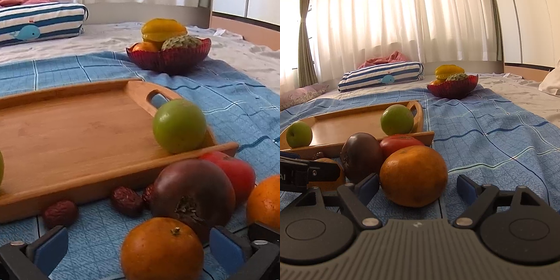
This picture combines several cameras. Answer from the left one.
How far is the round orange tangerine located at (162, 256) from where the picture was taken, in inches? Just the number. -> 5.4
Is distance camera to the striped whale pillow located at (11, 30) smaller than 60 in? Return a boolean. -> True
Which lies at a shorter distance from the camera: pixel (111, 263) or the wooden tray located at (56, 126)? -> pixel (111, 263)
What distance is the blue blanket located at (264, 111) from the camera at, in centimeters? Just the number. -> 41.0
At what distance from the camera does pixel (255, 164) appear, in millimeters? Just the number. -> 285
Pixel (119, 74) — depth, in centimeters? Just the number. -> 55.8
